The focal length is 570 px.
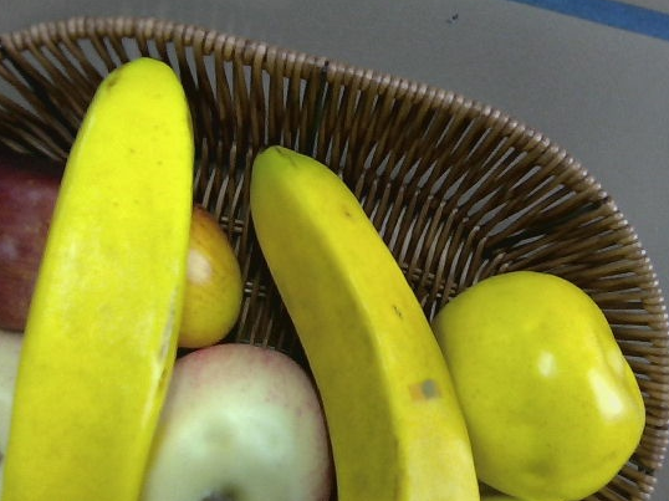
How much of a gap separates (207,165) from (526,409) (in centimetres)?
15.0

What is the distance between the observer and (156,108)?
0.567 ft

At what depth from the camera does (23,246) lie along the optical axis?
7.15 inches

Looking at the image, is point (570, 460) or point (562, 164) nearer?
point (570, 460)

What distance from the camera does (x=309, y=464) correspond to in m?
0.181

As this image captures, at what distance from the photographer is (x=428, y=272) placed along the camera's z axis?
23.7 cm

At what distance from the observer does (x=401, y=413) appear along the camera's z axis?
0.161 m

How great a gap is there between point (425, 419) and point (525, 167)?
0.314 feet

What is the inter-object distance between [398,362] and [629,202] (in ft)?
0.460

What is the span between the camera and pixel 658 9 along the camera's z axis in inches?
9.01

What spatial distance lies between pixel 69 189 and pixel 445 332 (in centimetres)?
12.4

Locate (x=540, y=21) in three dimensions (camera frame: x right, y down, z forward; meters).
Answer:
(0.084, -0.093, 0.230)

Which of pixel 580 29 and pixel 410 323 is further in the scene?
pixel 580 29

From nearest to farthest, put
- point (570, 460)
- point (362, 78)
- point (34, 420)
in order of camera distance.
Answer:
point (34, 420), point (570, 460), point (362, 78)

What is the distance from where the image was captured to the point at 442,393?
17.0 cm

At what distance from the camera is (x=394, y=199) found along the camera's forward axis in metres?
0.234

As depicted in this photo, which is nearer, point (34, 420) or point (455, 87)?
point (34, 420)

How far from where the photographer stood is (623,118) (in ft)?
0.771

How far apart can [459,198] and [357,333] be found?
83 millimetres

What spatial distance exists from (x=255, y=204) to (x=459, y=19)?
0.371 ft

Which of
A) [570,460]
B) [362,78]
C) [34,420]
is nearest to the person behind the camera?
[34,420]

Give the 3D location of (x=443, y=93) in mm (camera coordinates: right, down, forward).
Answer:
(36, -52, 190)

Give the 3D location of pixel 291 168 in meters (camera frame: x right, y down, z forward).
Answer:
(-0.015, -0.028, 0.197)
